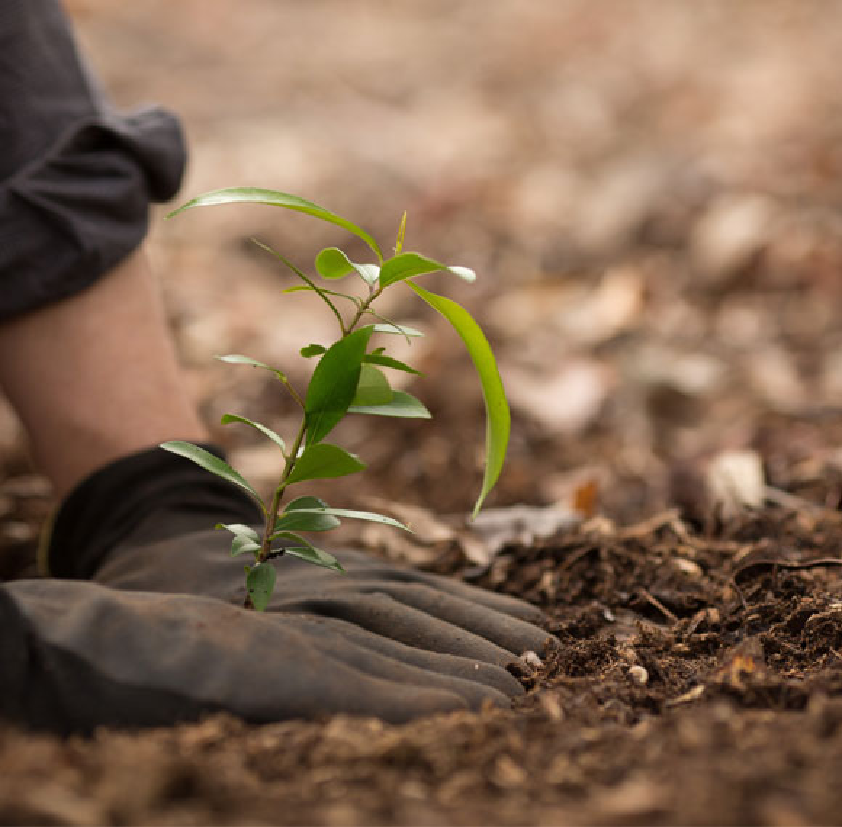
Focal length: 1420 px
Question: Distance from camera: which is greater, the plant stem at (280,494) or the glove cuff at (135,511)?
a: the glove cuff
b: the plant stem
Answer: a

Question: How much length does the young seedling at (341,391) have?
a: 157 millimetres
b: 252 millimetres
Answer: a

Question: I need the width of the plant stem at (280,494). A rough figure will do.
Answer: 3 millimetres

